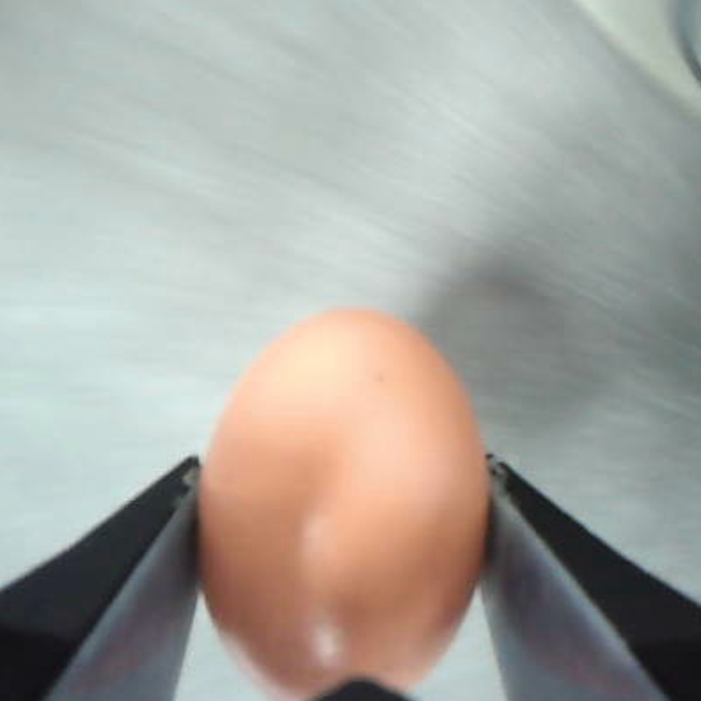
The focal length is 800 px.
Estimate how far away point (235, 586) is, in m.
0.103
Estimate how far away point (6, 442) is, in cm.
20.8
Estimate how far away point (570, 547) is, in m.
0.101
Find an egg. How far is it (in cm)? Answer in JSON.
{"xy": [346, 492], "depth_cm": 10.0}
